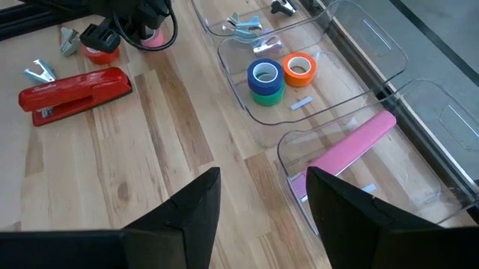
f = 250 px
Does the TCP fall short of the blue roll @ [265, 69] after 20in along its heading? nope
